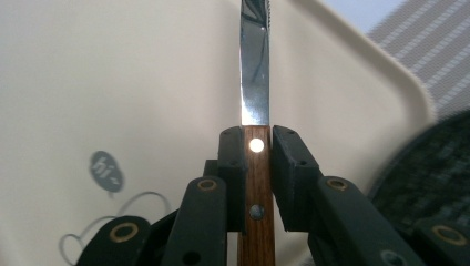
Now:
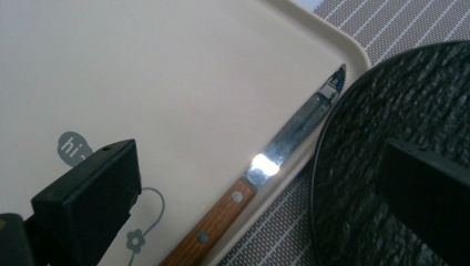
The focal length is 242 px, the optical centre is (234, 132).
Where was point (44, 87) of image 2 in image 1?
[79, 98]
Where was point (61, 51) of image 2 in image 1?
[96, 60]
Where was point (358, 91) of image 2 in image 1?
[417, 150]
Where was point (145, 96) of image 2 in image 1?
[178, 120]
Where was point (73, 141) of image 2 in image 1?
[105, 161]
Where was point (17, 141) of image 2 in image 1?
[53, 153]
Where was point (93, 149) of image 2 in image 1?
[124, 171]
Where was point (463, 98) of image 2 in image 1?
out of view
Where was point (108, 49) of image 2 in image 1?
[142, 61]
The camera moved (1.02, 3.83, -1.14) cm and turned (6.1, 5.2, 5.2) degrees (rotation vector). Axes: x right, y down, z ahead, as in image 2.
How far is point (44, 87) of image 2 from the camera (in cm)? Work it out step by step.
In image 1: (79, 98)
Lens distortion: small
Corrected for the turn = (79, 98) rotated by (-6.1, -5.2, -5.2) degrees = (46, 139)
Disparity in y = 139 − 87 = 52 px
Pixels from centre = 139 − 132 = 7 px
Depth = (focal length × move down − pixels from centre × move ahead) ÷ disparity = (242 × 3.83 − 7 × (-1.14)) ÷ 52 = (926.86 − (-7.98)) ÷ 52 = 934.84 ÷ 52 = 18.0 cm
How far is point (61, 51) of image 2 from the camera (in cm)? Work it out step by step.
In image 1: (96, 60)
Lens distortion: small
Corrected for the turn = (96, 60) rotated by (-6.1, -5.2, -5.2) degrees = (64, 98)
Disparity in y = 98 − 51 = 47 px
Pixels from centre = 98 − 132 = -34 px
Depth = (focal length × move down − pixels from centre × move ahead) ÷ disparity = (242 × 3.83 − (-34) × (-1.14)) ÷ 47 = (926.86 − 38.76) ÷ 47 = 888.1 ÷ 47 = 18.9 cm
